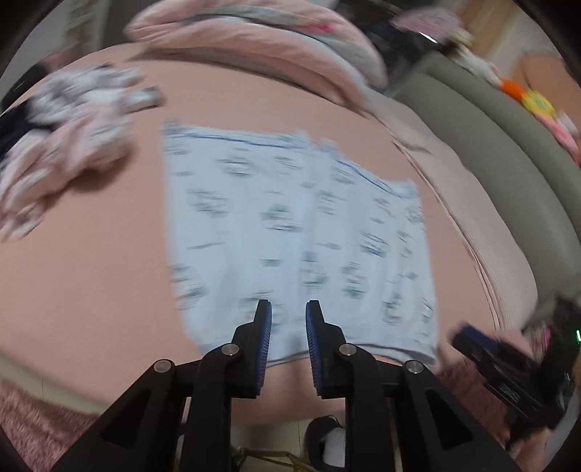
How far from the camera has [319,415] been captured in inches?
5.02

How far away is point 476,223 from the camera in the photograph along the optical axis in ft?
1.348

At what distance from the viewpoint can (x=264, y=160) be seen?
25.9 cm

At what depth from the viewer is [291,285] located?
182 mm

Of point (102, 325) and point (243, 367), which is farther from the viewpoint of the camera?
point (102, 325)

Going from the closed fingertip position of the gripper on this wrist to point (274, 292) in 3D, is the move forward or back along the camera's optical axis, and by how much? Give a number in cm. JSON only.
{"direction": "forward", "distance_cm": 4.2}

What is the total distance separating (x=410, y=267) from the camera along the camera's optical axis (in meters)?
0.253

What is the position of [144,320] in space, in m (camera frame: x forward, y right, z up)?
(0.119, -0.094, -0.050)

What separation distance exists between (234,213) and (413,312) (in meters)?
0.217

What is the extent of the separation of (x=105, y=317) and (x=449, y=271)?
415mm

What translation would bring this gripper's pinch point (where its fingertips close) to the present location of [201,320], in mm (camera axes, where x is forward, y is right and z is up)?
(7, -58, -17)

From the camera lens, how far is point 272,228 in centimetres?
20.7

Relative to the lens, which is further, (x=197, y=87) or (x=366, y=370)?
(x=197, y=87)

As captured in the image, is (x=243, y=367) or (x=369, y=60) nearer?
(x=243, y=367)

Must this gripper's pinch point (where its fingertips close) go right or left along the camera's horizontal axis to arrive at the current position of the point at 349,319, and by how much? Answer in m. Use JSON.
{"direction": "right", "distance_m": 0.055}

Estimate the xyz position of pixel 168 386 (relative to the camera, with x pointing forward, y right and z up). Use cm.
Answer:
(5.2, -3.7, -4.4)

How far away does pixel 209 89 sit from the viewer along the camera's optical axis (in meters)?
0.326

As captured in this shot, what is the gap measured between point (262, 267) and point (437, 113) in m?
1.322

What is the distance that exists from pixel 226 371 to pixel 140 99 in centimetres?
39.9

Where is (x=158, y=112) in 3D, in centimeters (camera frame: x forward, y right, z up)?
(24.1, -18.6, 19.1)

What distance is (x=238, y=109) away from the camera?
12.20 inches

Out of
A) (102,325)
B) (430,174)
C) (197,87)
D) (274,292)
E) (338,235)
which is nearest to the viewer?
(102,325)

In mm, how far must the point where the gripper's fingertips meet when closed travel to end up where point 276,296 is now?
42

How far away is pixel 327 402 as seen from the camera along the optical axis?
135mm

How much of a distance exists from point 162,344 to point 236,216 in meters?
0.126

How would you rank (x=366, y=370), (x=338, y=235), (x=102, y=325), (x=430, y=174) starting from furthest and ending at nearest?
(x=430, y=174), (x=338, y=235), (x=102, y=325), (x=366, y=370)

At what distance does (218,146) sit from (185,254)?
152 mm
